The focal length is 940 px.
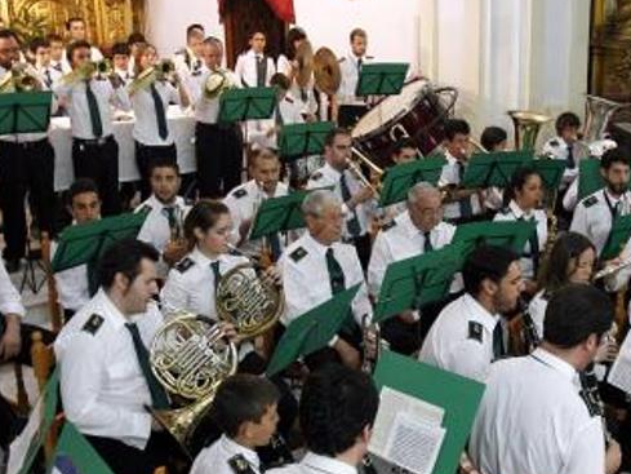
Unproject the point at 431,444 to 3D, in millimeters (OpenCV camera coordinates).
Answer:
(423, 755, 3351)

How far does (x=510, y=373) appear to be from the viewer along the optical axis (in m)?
3.49

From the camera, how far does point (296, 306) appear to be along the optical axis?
5877 mm

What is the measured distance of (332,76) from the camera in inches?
453

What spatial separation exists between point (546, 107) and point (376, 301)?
6.32 meters

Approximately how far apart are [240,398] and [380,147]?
21.7ft

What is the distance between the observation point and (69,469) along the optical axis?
2.82 metres

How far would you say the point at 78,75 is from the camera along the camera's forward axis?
354 inches

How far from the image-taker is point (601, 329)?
336cm

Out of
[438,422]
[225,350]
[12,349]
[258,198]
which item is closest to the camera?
[438,422]

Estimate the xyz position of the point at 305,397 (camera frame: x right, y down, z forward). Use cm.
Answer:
(-3, 49, 284)

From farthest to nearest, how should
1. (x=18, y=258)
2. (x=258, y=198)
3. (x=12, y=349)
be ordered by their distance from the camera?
(x=18, y=258)
(x=258, y=198)
(x=12, y=349)

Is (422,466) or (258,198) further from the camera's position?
(258,198)

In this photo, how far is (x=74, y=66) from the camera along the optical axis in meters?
9.44

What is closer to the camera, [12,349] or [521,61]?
[12,349]

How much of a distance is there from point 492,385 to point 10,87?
6.36 m

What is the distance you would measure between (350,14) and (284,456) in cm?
904

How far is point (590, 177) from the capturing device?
747 centimetres

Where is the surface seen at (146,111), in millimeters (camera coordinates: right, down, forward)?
(-1617, -1196, 9435)

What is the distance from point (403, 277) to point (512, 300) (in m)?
0.65

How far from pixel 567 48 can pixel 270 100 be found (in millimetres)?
3862

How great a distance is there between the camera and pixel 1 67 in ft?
36.4

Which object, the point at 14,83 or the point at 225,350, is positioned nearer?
the point at 225,350
